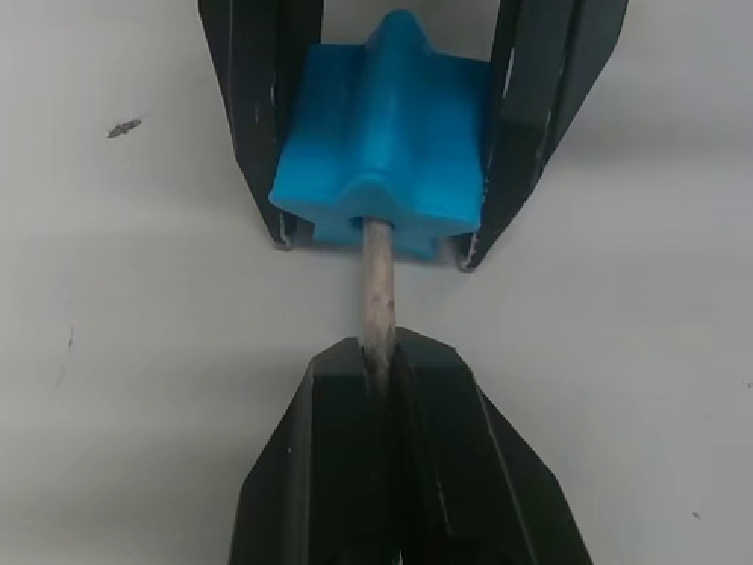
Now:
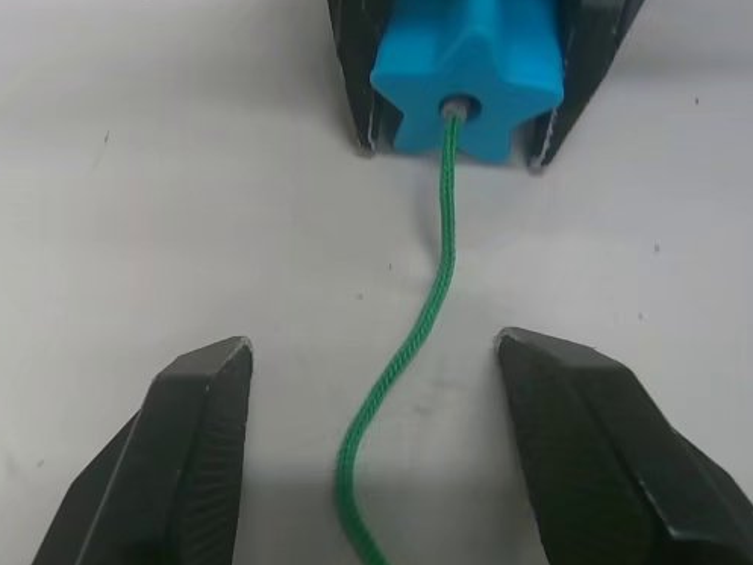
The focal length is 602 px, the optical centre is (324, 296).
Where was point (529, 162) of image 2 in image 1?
moved
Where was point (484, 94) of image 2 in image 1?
moved
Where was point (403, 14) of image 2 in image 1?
moved
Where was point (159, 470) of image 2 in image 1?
on the gripper
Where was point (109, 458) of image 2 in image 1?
on the gripper
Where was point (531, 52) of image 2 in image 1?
moved
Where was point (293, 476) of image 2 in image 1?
out of view
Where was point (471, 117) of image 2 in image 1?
moved
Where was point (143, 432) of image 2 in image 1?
on the gripper
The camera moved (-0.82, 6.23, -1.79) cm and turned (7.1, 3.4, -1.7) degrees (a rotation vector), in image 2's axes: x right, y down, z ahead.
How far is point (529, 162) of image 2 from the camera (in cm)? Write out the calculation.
Match in image 1: it moved, so can't triangulate
Estimated depth ≈ 11.5 cm
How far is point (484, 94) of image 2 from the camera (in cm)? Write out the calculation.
Match in image 1: it moved, so can't triangulate
Estimated depth ≈ 9.8 cm
